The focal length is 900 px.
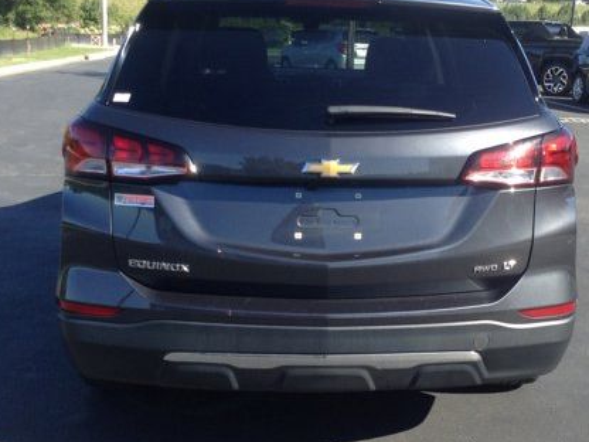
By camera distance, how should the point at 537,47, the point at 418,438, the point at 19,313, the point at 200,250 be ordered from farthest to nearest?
1. the point at 537,47
2. the point at 19,313
3. the point at 418,438
4. the point at 200,250

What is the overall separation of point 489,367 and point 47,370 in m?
2.31

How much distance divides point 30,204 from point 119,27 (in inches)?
1927

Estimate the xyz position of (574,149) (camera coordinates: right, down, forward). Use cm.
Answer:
(110, -28, 347)

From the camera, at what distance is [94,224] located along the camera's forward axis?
130 inches

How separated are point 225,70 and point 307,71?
1.08 ft

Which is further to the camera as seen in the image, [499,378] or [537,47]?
[537,47]

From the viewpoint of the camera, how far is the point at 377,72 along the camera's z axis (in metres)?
3.42

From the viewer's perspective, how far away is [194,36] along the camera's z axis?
11.6 feet

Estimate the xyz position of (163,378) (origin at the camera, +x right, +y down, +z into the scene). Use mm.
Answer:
(-473, 572, 3306)

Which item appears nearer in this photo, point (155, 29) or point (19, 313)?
point (155, 29)

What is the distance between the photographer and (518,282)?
328 centimetres

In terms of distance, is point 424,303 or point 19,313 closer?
point 424,303

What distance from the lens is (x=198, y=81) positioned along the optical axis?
3.40 meters

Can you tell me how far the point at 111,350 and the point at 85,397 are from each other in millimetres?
992

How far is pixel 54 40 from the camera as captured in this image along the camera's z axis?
4143cm

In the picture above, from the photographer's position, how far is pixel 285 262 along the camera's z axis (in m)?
3.16

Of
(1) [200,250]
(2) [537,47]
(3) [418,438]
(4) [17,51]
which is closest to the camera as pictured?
(1) [200,250]

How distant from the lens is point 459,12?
354cm

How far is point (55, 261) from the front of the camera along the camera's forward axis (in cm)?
650

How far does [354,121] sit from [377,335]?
2.51ft

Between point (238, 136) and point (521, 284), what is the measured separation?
117 centimetres

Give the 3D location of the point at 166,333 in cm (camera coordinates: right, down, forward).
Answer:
(-45, 40, 323)
